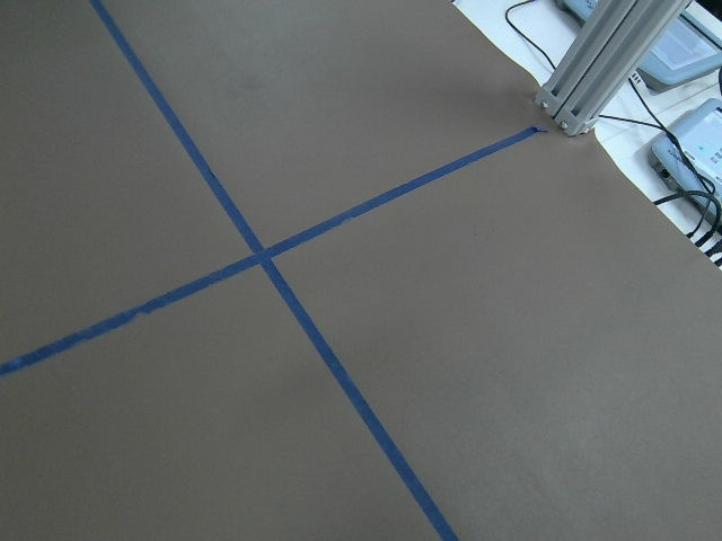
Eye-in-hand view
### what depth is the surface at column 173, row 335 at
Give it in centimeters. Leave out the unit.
38.2

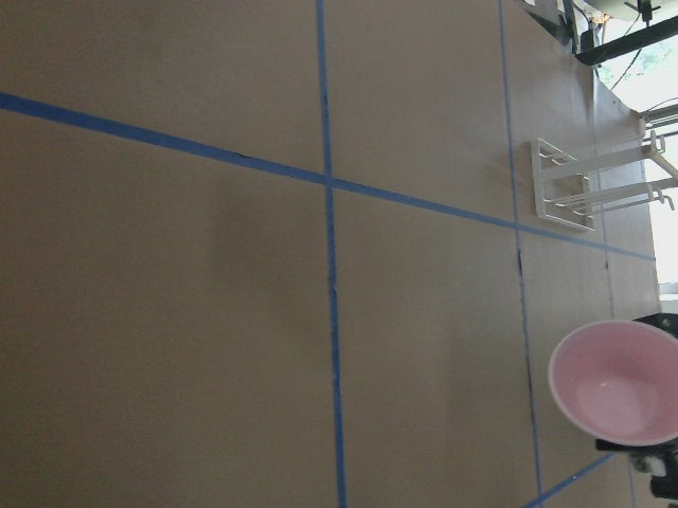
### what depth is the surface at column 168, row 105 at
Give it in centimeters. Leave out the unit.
36.8

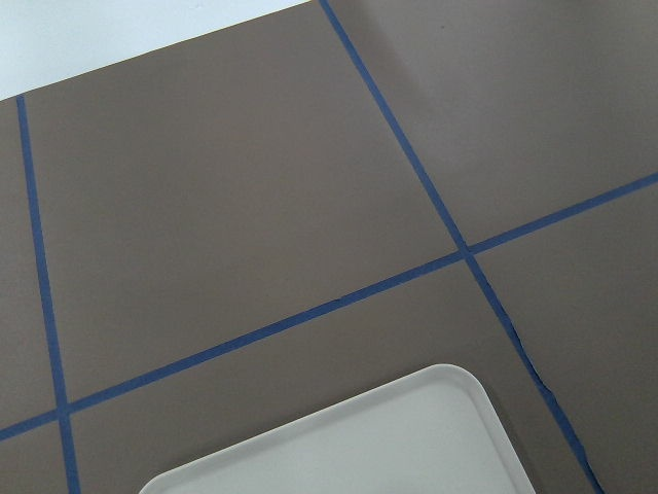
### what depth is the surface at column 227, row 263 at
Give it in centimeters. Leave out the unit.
47.8

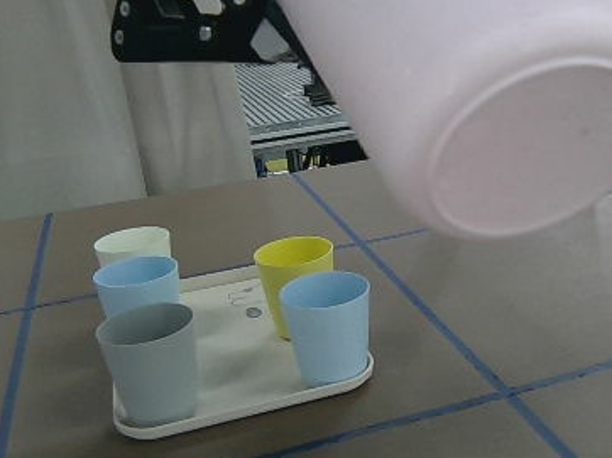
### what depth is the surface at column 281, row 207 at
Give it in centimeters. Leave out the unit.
118.8

